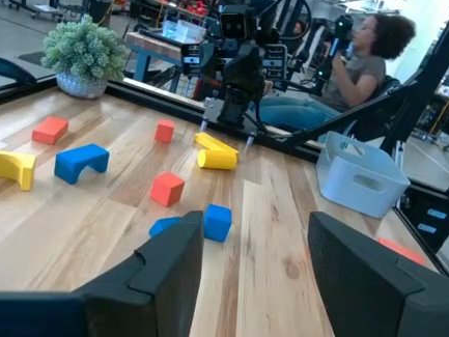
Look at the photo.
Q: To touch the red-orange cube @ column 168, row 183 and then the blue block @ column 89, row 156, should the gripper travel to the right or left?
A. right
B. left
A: B.
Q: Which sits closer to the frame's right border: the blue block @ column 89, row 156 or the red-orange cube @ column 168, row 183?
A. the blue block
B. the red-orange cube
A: B.
